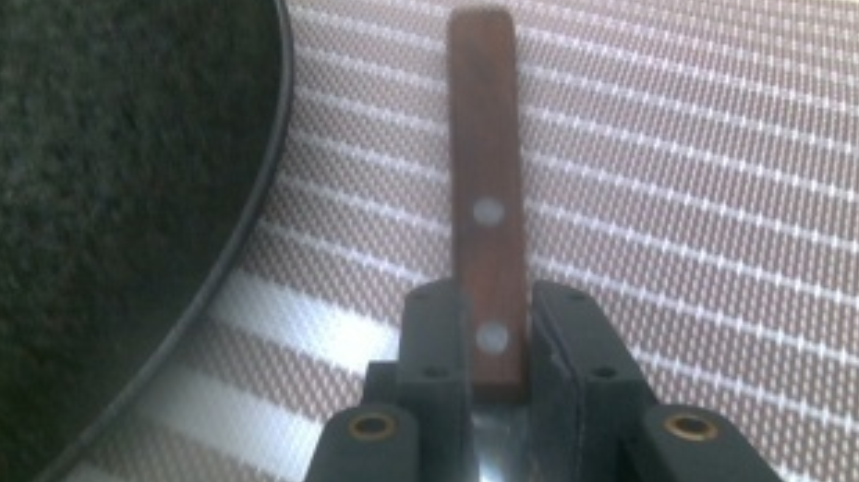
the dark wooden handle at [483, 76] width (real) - 11 mm.
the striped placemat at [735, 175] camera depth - 129 mm.
